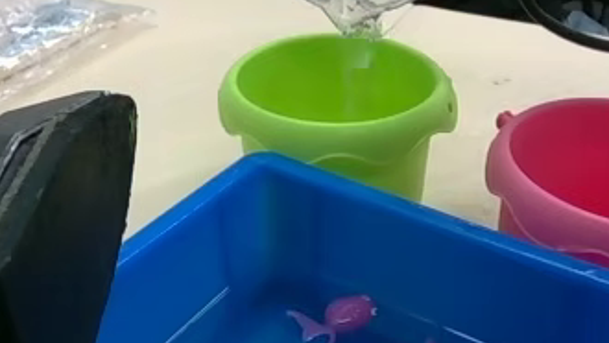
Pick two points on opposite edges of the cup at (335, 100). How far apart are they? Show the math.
True size ≈ 11.0 cm
Endpoints: (229, 70), (444, 132)
Size in pixels = √((444 - 229)² + (132 - 70)²) = 224 px
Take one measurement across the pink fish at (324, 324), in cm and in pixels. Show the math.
True size ≈ 3.2 cm
Endpoints: (305, 342), (360, 295)
Size in pixels = √((360 - 305)² + (342 - 295)²) = 72 px
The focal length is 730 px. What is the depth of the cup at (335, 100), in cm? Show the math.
Distance from the camera = focal length · true size / size in pixels = 730 · 11.0 / 224 = 35.8 cm
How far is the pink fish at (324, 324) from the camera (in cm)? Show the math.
Distance from the camera = focal length · true size / size in pixels = 730 · 3.2 / 72 = 32.4 cm
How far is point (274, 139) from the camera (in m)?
0.324
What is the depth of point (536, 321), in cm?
26.2
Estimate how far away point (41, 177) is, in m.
0.066
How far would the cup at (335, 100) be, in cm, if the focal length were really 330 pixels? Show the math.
Distance from the camera = focal length · true size / size in pixels = 330 · 11.0 / 224 = 16.2 cm
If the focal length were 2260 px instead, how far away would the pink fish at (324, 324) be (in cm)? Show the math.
Distance from the camera = focal length · true size / size in pixels = 2260 · 3.2 / 72 = 100.4 cm
